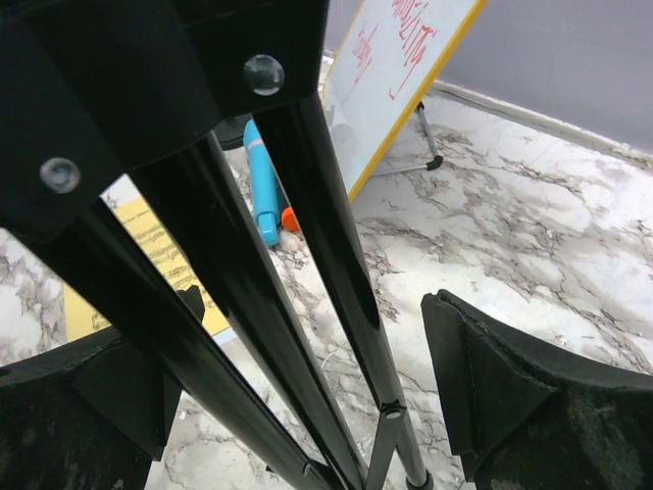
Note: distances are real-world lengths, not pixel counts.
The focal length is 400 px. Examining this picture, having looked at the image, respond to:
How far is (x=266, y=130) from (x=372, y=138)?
1.002 feet

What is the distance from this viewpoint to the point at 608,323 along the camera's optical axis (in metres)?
0.333

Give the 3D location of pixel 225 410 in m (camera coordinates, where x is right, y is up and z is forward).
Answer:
(-0.030, -0.047, 0.114)

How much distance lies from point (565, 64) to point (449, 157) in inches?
6.71

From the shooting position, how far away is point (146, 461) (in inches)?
4.10

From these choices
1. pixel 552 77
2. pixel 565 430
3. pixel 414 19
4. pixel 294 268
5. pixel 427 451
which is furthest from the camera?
pixel 552 77

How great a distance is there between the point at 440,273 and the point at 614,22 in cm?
31.9

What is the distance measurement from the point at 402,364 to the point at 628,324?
0.624 ft

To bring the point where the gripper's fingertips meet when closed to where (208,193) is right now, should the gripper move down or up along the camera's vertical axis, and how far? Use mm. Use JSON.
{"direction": "up", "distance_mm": 30}

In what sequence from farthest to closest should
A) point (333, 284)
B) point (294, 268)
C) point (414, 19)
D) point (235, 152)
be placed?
point (235, 152) > point (294, 268) > point (414, 19) > point (333, 284)

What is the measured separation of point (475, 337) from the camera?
0.323 feet

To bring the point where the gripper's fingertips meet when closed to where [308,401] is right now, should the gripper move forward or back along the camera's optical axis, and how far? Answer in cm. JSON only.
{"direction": "back", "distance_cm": 1.8}

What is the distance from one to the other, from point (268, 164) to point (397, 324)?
0.910ft

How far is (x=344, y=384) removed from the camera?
1.128 ft

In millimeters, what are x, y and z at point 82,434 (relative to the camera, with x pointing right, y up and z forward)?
(-49, -37, 78)

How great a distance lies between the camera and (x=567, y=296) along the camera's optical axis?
35.6 centimetres

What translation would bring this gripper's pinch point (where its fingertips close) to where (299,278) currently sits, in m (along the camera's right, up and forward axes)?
(-0.027, -0.013, 0.281)

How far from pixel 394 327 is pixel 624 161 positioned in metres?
0.336

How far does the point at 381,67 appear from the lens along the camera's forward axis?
0.413 metres

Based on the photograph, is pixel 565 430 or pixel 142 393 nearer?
pixel 565 430

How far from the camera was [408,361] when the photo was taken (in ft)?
1.134

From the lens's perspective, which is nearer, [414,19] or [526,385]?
[526,385]

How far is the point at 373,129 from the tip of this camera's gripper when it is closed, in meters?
0.269

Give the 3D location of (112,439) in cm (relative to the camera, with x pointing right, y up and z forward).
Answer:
(-4.8, -4.3, 8.8)

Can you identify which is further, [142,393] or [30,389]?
[142,393]

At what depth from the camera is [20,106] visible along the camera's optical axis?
0.158 feet

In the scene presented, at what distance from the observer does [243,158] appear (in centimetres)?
59.9
